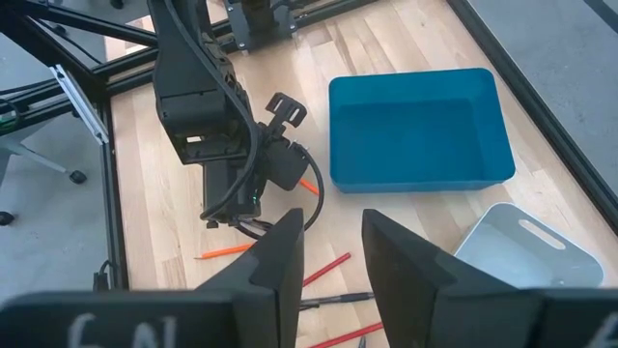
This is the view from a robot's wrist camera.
**Question:** How much further along its pointing direction must the tool tip go to reach the level of the red pencil at (346,256)? Tell me briefly.
**Answer:** The red pencil at (346,256) is 12.1 inches ahead.

**Question:** Please say whether the red pencil at (346,256) lies to the right of the robot's hand. Return a boolean.
**Answer:** true

**Question:** To point directly at the red pencil at (346,256), which way does the arm need to shift in the wrist camera view, upward or downward? Tell me briefly.
**Answer:** Down, in its own frame.

